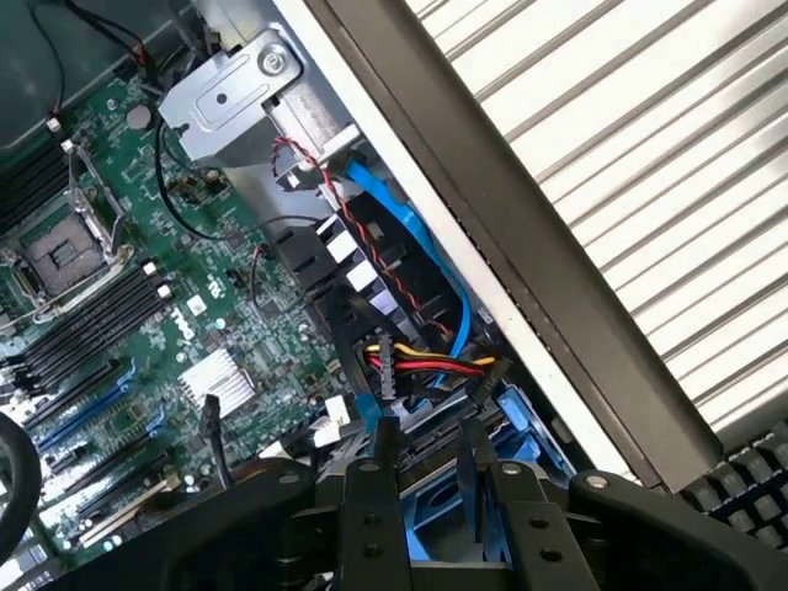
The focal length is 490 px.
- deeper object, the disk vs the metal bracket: The metal bracket.
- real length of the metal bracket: 8 centimetres.
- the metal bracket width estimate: 5 centimetres.
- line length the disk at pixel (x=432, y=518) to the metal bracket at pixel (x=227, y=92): 26 centimetres.
